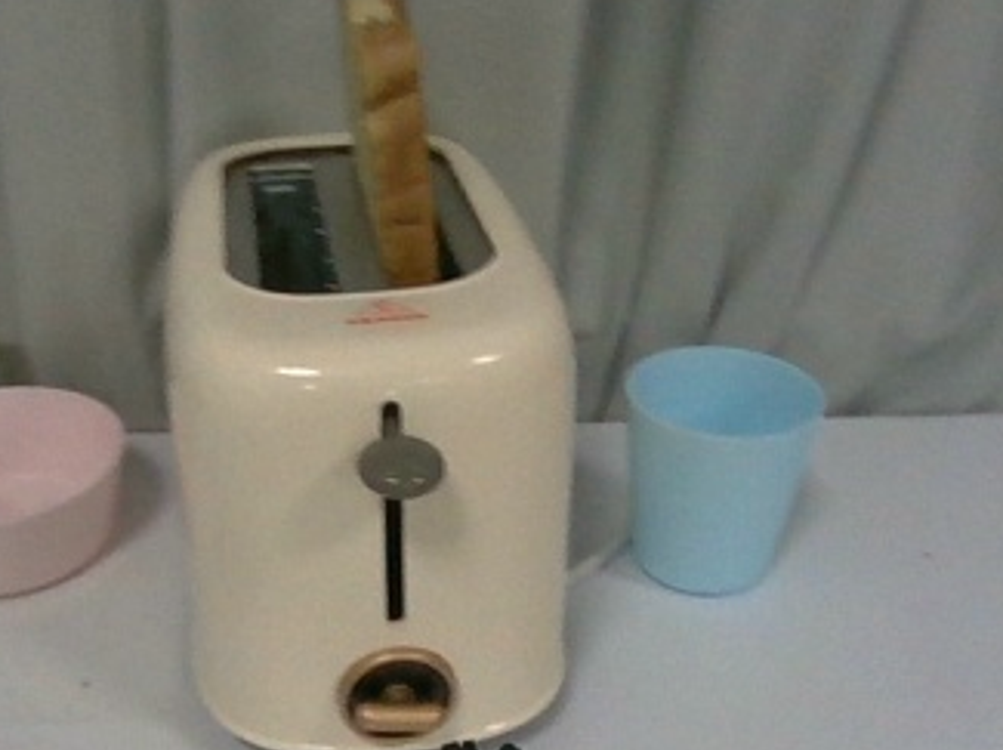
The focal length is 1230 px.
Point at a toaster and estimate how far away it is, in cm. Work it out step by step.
Position in the image: (374, 433)
Endpoints: (174, 445), (572, 445)
Size in pixels = 572 - 174 = 398 px
Actual size: about 12.5 cm
Distance = focal length * actual size / size in pixels = 1230 * 12.5 / 398 = 38.6 cm
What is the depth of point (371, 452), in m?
0.343
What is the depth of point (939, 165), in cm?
53.8
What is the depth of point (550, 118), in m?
0.508
